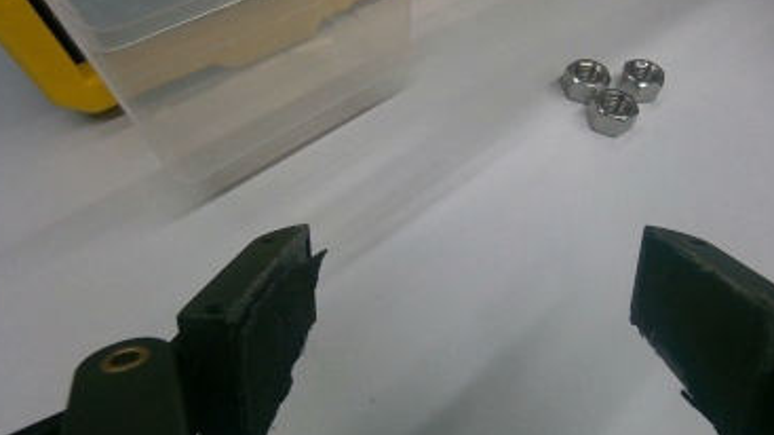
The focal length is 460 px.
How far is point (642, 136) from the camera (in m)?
0.23
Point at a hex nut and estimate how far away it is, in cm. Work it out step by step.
Pixel: (640, 83)
Opposite edges: (623, 75), (661, 87)
Apparent size = sqrt((661 - 623)^2 + (87 - 75)^2) = 40 px
Physical size: about 2.1 cm
Distance = focal length * physical size / apparent size = 460 * 2.1 / 40 = 24.1 cm
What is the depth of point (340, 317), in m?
0.18
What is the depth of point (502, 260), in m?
0.19
